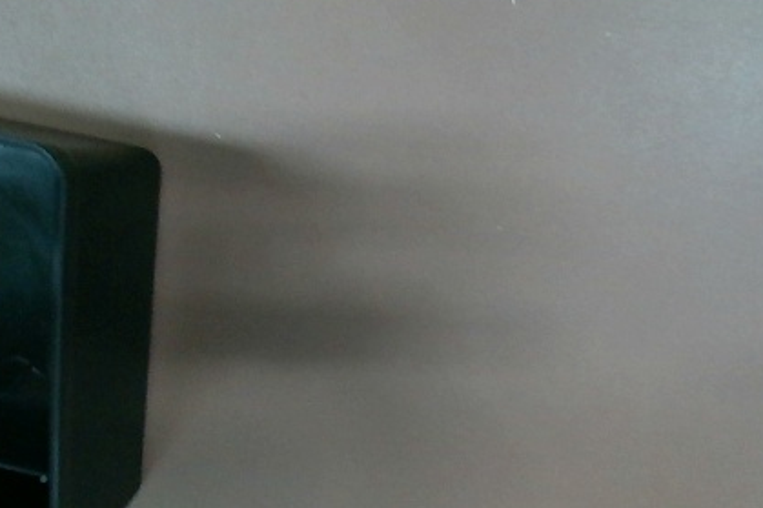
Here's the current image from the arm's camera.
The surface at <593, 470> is 0 millimetres above the work surface.
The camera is 380 millimetres above the work surface.
